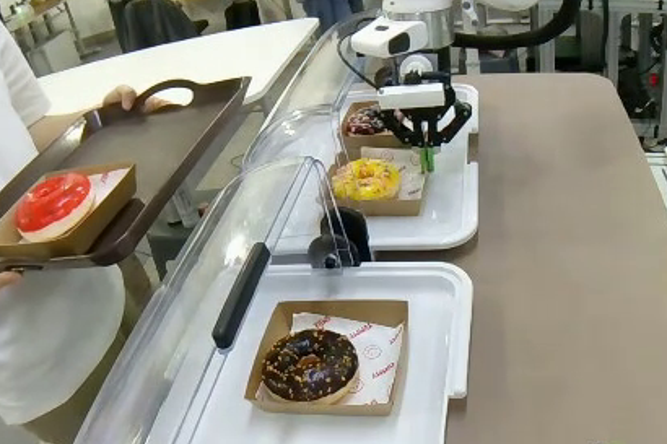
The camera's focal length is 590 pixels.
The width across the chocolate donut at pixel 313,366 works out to 9.2 cm.
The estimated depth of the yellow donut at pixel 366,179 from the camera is 76.5 cm.
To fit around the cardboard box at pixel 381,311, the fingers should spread 14.9 cm.
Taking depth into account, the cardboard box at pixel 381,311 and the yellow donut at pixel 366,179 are 23.6 cm apart.
